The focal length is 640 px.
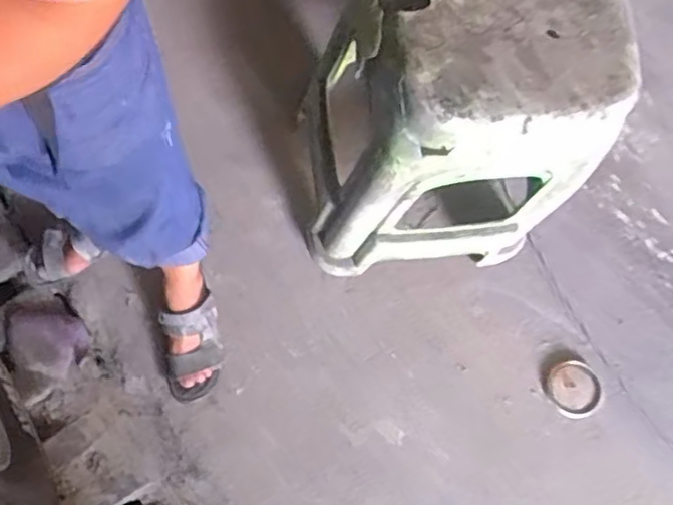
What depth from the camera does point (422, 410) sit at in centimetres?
124.7

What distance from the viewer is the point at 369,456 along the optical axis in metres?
1.200

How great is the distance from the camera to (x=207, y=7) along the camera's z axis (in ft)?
4.209

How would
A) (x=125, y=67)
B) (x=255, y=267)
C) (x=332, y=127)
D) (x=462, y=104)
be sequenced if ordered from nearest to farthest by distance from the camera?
1. (x=125, y=67)
2. (x=462, y=104)
3. (x=332, y=127)
4. (x=255, y=267)

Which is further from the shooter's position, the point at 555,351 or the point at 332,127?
the point at 555,351

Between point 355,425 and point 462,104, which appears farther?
point 355,425

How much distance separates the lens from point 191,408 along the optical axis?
45.14 inches

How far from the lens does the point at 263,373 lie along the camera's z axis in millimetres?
1207

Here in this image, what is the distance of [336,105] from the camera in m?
1.110

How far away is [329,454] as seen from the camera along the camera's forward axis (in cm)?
119.0

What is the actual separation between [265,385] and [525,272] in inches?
21.99

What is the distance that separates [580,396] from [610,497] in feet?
0.628

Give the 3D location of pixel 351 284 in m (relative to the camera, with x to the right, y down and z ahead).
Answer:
(0.021, 0.064, 1.265)

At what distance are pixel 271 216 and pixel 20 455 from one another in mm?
638

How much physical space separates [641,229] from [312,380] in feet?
2.246

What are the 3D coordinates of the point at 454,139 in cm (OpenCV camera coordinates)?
(13.8, -13.8, 84.1)

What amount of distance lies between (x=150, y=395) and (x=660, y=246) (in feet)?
3.265

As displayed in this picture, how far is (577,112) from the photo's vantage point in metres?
0.848

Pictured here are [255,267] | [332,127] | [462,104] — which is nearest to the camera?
[462,104]

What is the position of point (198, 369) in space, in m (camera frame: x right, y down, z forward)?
(-0.252, 0.213, 1.128)

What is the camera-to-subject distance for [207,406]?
45.82 inches

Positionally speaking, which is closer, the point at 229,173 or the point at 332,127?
the point at 332,127

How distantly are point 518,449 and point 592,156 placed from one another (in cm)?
59.6
